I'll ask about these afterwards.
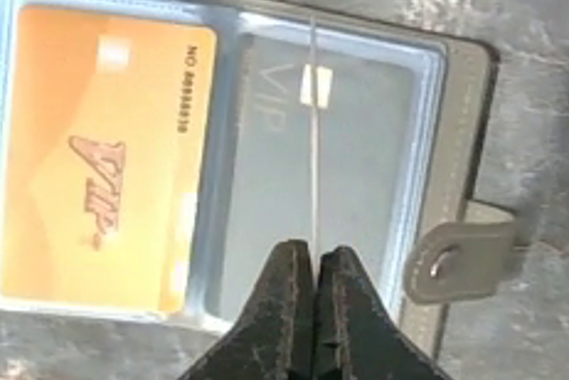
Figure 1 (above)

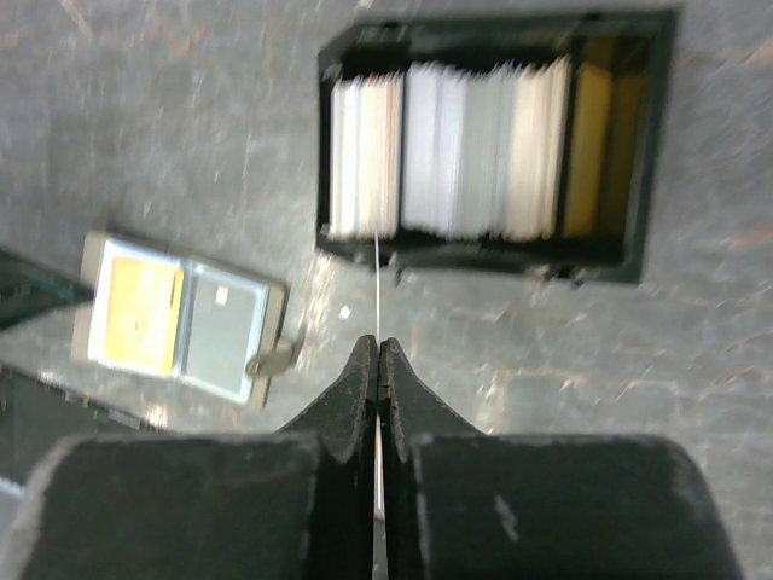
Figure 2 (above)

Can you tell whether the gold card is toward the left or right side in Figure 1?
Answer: left
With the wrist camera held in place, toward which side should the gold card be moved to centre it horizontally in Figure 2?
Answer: right
